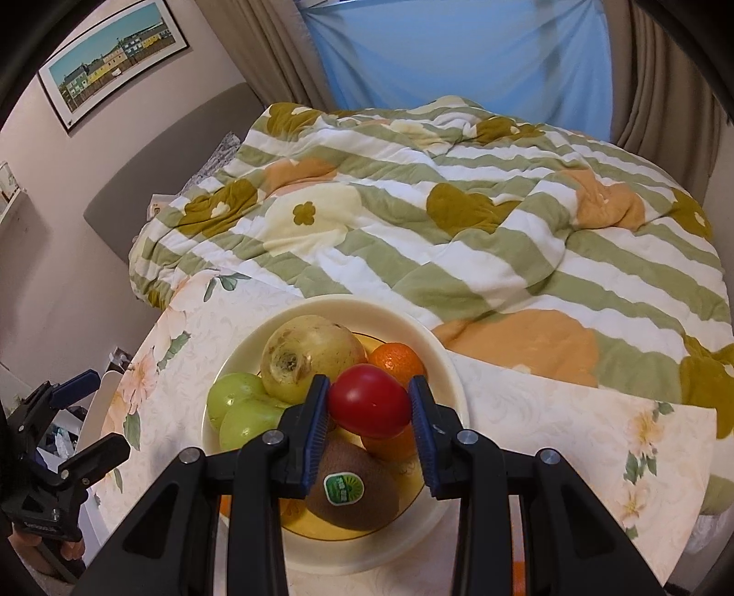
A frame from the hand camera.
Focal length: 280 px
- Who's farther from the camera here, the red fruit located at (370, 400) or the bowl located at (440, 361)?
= bowl
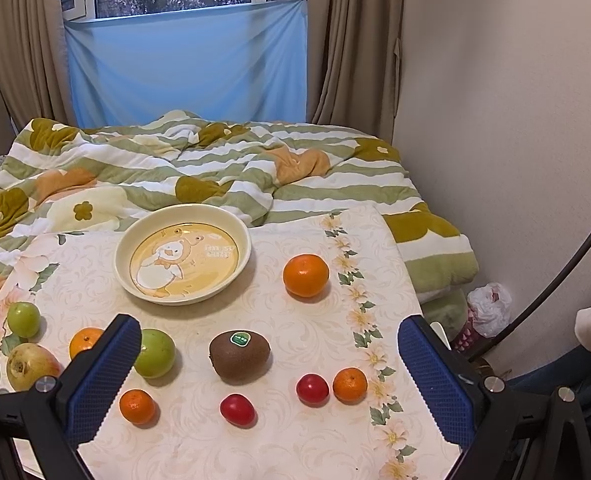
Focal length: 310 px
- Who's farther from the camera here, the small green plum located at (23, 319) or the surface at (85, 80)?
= surface at (85, 80)
